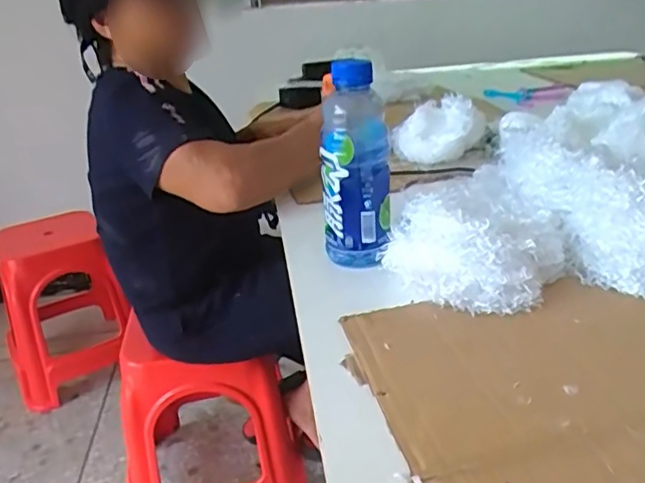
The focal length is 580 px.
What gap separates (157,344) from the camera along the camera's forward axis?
1048mm

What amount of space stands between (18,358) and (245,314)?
126.0cm

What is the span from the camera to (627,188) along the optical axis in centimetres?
53.8

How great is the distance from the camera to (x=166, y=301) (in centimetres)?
101.1

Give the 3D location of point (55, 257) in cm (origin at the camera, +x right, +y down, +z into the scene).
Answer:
(-78.0, 4.7, 169.2)

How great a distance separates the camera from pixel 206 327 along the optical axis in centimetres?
97.8

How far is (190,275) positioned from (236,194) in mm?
292

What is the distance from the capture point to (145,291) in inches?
39.08

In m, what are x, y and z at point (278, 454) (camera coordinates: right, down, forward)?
(-0.096, 0.468, 1.267)

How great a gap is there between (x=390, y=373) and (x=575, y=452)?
0.141 metres

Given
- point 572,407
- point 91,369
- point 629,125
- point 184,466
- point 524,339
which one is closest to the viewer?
point 572,407

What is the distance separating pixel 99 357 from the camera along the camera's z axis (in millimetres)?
1809

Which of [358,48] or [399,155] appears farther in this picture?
[358,48]

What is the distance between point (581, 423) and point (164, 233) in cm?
72.0

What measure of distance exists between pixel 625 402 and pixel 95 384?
1721mm

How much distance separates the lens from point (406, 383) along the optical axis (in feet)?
1.452

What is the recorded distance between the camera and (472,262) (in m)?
0.520

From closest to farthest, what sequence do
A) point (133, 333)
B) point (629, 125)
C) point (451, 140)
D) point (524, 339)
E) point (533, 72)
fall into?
point (524, 339) → point (629, 125) → point (451, 140) → point (133, 333) → point (533, 72)

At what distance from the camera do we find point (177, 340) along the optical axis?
103.1cm

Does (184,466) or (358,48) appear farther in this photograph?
(358,48)

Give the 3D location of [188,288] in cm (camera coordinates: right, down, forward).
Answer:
(-23.4, 8.2, 101.4)

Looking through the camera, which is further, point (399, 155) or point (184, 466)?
point (184, 466)

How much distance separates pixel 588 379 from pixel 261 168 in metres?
0.491
